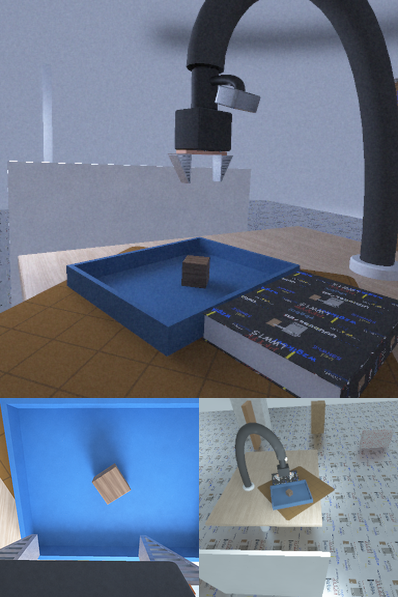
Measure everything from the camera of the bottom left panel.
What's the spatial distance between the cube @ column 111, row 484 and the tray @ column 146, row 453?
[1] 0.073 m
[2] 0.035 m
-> 1
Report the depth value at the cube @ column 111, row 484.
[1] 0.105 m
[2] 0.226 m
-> 2
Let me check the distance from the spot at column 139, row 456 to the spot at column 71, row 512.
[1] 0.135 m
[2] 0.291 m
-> 1
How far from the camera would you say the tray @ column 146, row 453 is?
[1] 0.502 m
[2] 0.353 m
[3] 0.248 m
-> 3
